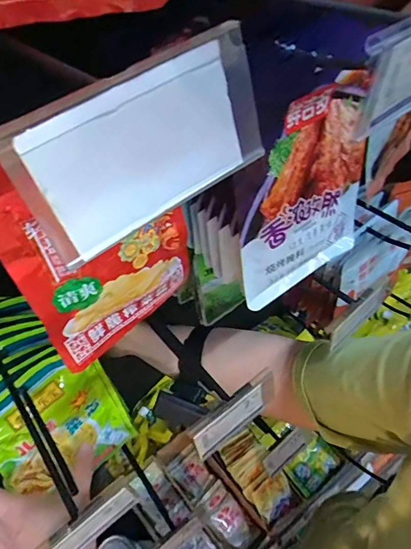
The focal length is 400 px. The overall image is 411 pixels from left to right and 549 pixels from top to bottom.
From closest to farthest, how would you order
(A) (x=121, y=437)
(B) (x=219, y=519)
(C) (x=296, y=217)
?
(C) (x=296, y=217)
(A) (x=121, y=437)
(B) (x=219, y=519)

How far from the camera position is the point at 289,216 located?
0.939ft

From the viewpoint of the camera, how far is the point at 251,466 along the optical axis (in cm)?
88.6

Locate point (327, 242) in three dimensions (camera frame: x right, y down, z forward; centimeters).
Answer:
(10.3, -2.7, 33.4)

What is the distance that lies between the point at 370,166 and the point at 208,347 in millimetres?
250

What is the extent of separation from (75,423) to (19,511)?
96 millimetres

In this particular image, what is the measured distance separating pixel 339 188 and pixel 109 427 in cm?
36.8

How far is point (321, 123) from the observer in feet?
0.87

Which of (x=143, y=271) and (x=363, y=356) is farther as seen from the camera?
(x=363, y=356)

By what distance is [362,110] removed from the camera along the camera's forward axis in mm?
283

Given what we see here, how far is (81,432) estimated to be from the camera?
1.418 feet

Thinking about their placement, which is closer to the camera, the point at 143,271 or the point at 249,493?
the point at 143,271

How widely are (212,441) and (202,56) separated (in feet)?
0.88

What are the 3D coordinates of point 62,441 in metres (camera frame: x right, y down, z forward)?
(-0.149, 0.174, 0.415)

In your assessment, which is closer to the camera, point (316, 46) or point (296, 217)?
point (316, 46)

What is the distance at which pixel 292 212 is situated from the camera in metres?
0.28

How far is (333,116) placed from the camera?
26.9 cm

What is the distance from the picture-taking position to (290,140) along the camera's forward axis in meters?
0.25

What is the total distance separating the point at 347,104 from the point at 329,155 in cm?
3.5

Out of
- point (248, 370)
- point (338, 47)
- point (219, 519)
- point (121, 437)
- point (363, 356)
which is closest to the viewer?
point (338, 47)

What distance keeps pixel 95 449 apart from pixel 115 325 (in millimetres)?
235

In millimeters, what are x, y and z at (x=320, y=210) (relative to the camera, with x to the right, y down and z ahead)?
(88, -49, 306)

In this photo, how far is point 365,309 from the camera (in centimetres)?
35.5
